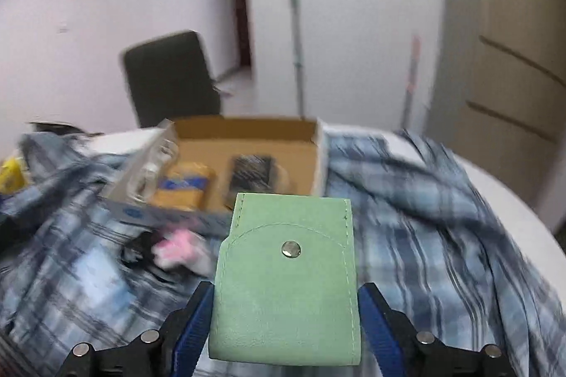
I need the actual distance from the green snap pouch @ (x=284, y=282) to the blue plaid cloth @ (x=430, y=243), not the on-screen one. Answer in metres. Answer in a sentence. The straight-line distance between the green snap pouch @ (x=284, y=282) and the blue plaid cloth @ (x=430, y=243) is 0.18 meters.
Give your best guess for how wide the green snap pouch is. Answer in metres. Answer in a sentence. The width across the green snap pouch works out to 0.07 meters.
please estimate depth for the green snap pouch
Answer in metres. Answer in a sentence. The distance between the camera and the green snap pouch comes out to 0.12 meters.
